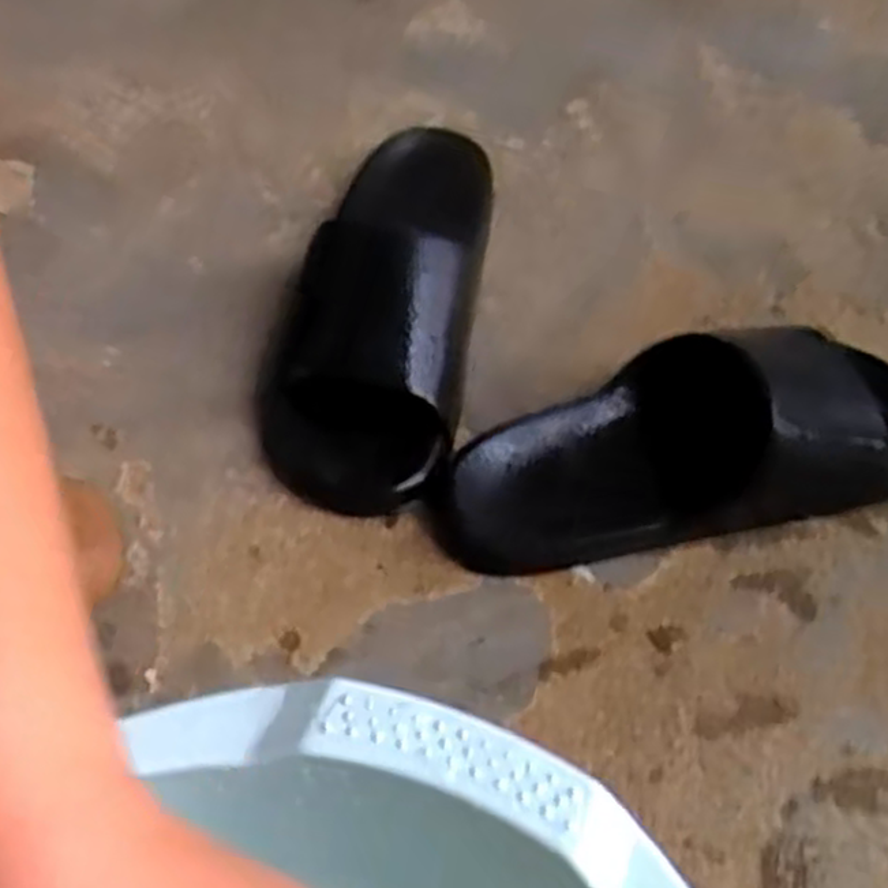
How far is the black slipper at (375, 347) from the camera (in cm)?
57.8
